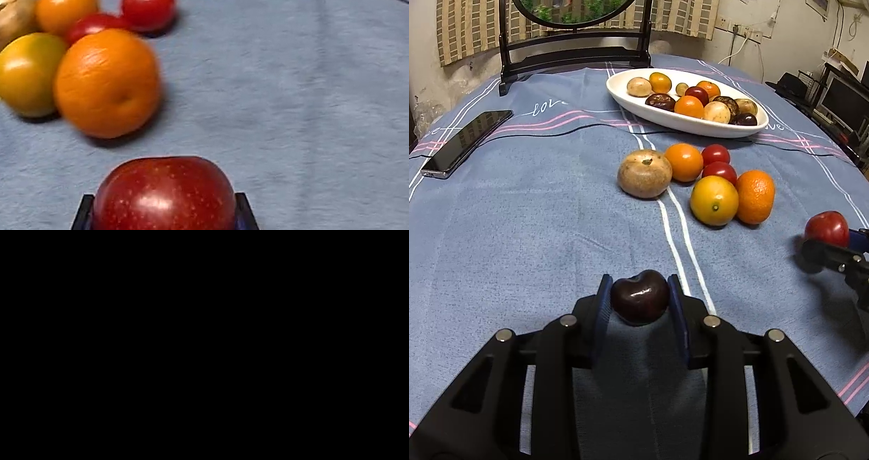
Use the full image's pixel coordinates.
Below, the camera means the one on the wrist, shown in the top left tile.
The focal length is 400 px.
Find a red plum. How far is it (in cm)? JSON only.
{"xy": [164, 229], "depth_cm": 9.2}
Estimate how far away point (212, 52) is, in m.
0.198
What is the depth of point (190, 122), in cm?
17.2
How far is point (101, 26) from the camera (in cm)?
18.5
